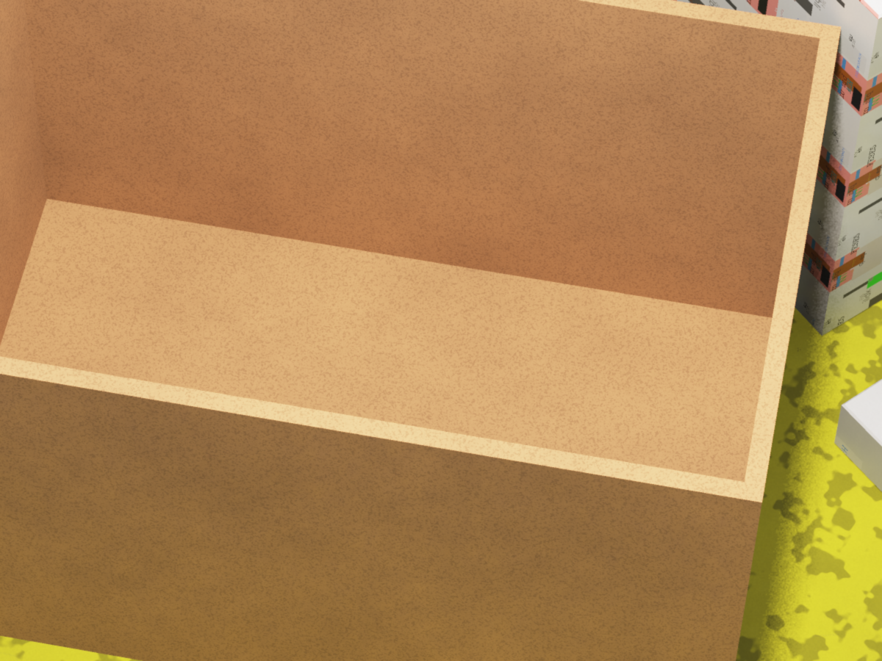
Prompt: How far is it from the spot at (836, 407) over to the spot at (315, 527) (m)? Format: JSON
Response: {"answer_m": 0.25}

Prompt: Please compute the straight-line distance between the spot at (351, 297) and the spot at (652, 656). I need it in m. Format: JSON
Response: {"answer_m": 0.23}

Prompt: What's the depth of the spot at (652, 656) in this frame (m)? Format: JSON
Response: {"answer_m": 1.25}

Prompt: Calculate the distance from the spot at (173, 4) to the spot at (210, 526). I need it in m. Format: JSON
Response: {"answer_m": 0.20}

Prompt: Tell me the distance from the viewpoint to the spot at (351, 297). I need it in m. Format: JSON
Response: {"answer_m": 1.41}

